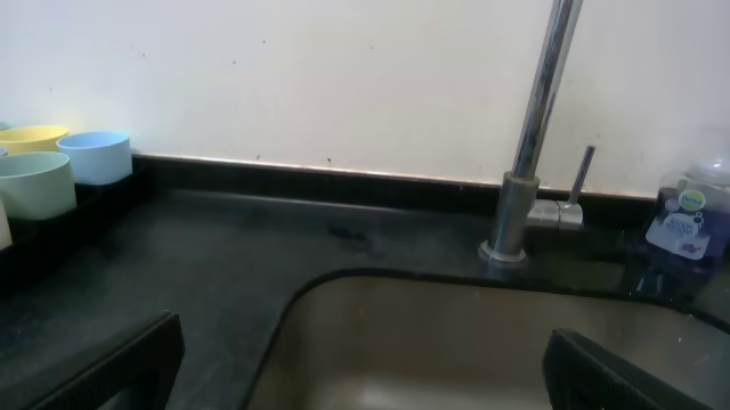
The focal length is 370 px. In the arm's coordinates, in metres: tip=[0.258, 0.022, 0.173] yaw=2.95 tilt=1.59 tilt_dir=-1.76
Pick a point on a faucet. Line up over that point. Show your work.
Faucet: at (522, 211)
Spot straight below the gripper: below the picture
Error right in the picture ≈ 0.168 m
Error up in the picture ≈ 0.286 m
Picture right, in the arm's axes = (cos(yaw), sin(yaw)) = (cos(2.95), sin(2.95)) = (-0.982, 0.190)
Picture up, in the arm's axes = (-sin(yaw), cos(yaw)) = (-0.190, -0.982)
Move = error right * picture right + error up * picture up = 0.168 * (-0.982, 0.190) + 0.286 * (-0.190, -0.982) = (-0.219, -0.249) m
Target = tip + move = (0.258, 0.022) + (-0.219, -0.249) = (0.039, -0.227) m
Distance to move = sqrt((-0.219)^2 + (-0.249)^2) = 0.332 m
Lined up before moving (within 0.02 m)? 0.332 >= 0.02, so no
